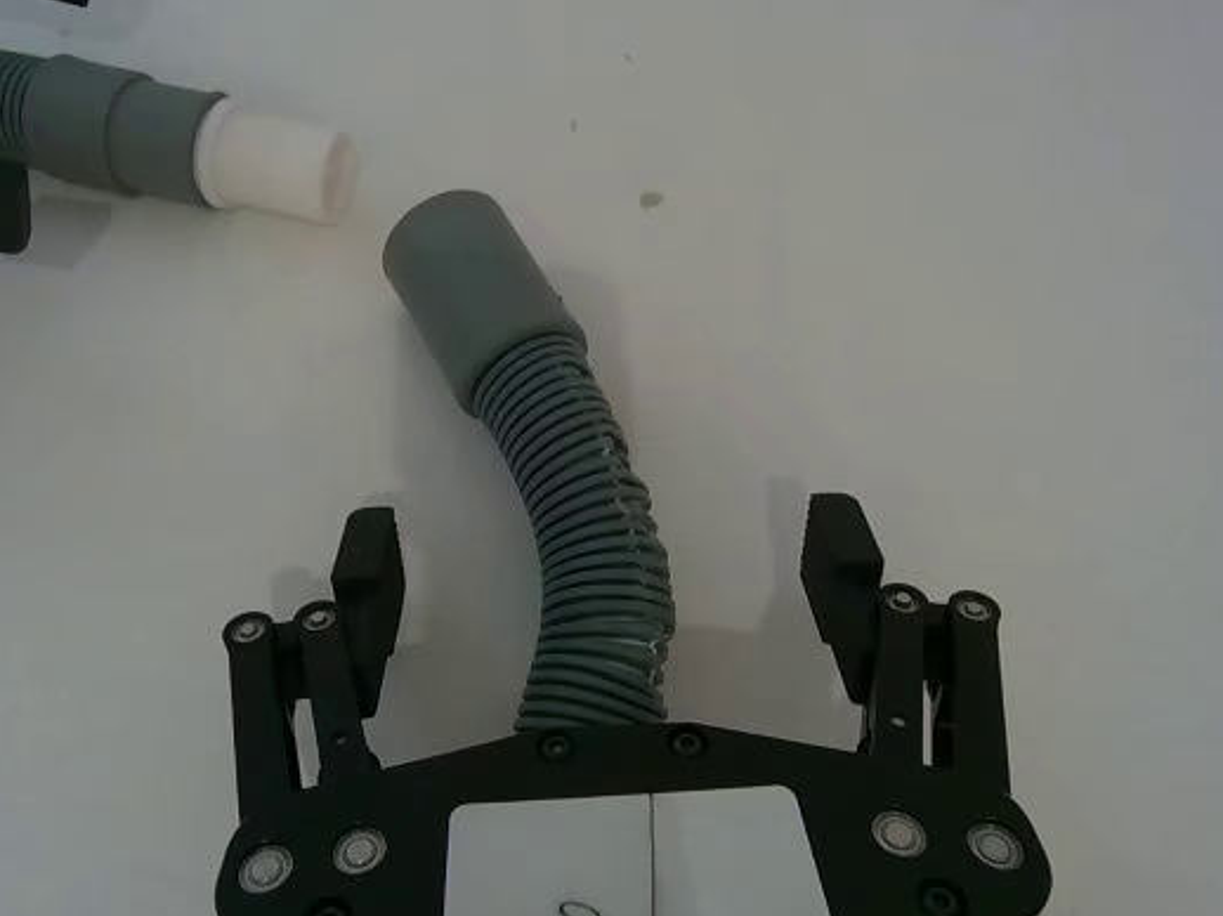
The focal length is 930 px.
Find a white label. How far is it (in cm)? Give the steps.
Location: (648, 884)
Opposite edges: (447, 893), (822, 893)
Apparent size = 822 − 447 = 375 px
True size ≈ 3.9 cm
Distance from the camera = focal length × true size ÷ apparent size = 930 × 3.9 ÷ 375 = 9.7 cm
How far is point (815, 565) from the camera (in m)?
0.163
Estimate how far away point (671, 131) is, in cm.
20.7
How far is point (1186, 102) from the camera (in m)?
0.216
